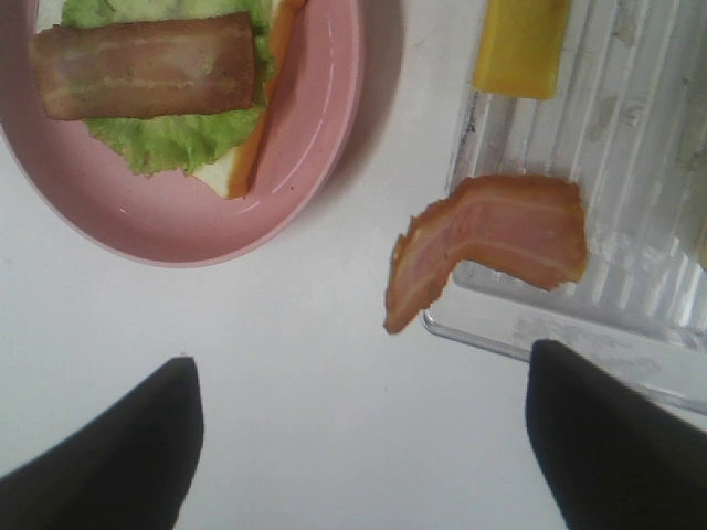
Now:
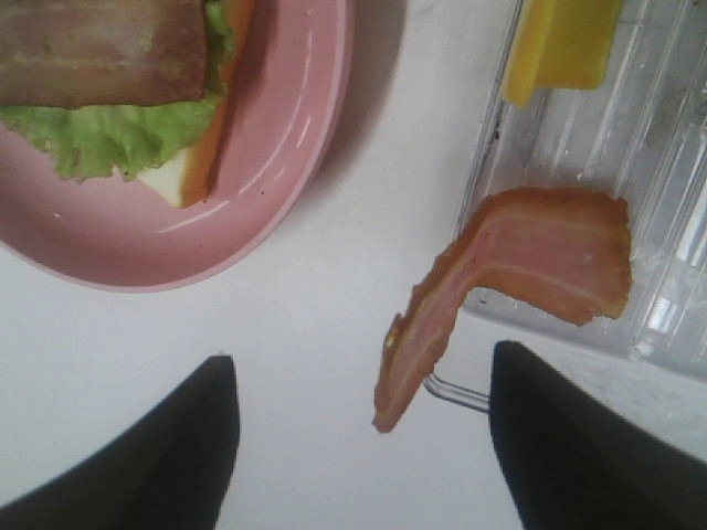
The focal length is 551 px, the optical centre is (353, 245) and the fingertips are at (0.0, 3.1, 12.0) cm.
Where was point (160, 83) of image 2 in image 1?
[218, 96]
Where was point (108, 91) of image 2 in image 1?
[176, 103]
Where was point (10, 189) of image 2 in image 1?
[86, 188]
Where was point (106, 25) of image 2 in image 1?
[177, 55]
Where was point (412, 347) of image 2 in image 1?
[413, 272]
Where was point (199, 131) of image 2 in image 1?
[245, 135]
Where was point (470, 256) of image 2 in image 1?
[456, 222]
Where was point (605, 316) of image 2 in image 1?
[569, 281]
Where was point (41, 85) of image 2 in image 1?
[123, 101]
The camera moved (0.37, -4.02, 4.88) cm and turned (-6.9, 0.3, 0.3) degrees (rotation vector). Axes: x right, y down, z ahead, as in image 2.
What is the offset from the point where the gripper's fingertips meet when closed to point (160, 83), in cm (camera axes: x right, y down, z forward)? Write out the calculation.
Match in image 1: (218, 96)
Lens distortion: small
Without the rotation = (218, 96) rotated by (6.9, -0.3, -0.3) degrees = (208, 23)
Shift in y = 23 − 83 = -60 px
Pixels from centre = 23 − 245 = -222 px
Depth = (focal length × move down − pixels from centre × move ahead) / shift = (551 × (-4.02) − (-222) × 4.88) / (-60) = (-2215.02 − (-1083.36)) / (-60) = -1131.66 / (-60) = 18.9 cm
Right of the camera = (x − centre x) × depth / focal length = (160 − 353) × 18.9 / 551 = -6.6 cm
Down from the camera = (y − centre y) × depth / focal length = (83 − 245) × 18.9 / 551 = -5.6 cm
Offset = (right, down, depth) − fingertips = (-6.6, -5.6, 18.9) − (0.0, 3.1, 12.0) = (-6.6, -8.7, 6.9) cm
Between the fingers? no
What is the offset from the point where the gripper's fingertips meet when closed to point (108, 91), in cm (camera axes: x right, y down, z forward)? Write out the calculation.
Match in image 1: (176, 103)
Lens distortion: small
Without the rotation = (176, 103) rotated by (6.9, -0.3, -0.3) degrees = (165, 30)
Shift in y = 30 − 91 = -61 px
Pixels from centre = 30 − 245 = -215 px
Depth = (focal length × move down − pixels from centre × move ahead) / shift = (551 × (-4.02) − (-215) × 4.88) / (-61) = (-2215.02 − (-1049.2)) / (-61) = -1165.82 / (-61) = 19.1 cm
Right of the camera ≈ -8.4 cm
Down from the camera ≈ -5.3 cm
Offset = (right, down, depth) − fingertips = (-8.4, -5.3, 19.1) − (0.0, 3.1, 12.0) = (-8.4, -8.4, 7.1) cm
Between the fingers? no
